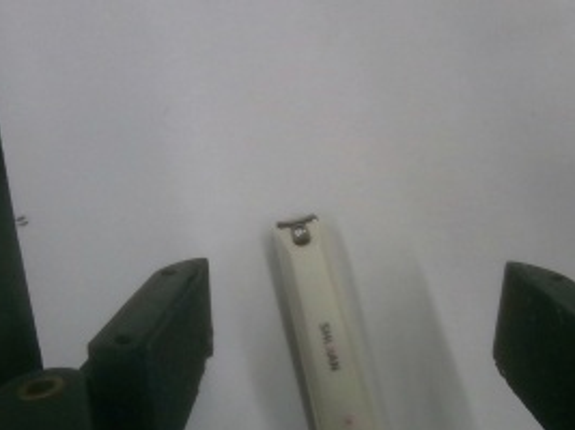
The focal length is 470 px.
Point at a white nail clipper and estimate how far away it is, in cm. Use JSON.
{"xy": [345, 420], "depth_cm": 11.3}
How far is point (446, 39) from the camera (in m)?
0.144
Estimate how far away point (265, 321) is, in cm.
12.9
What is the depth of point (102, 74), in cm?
13.9
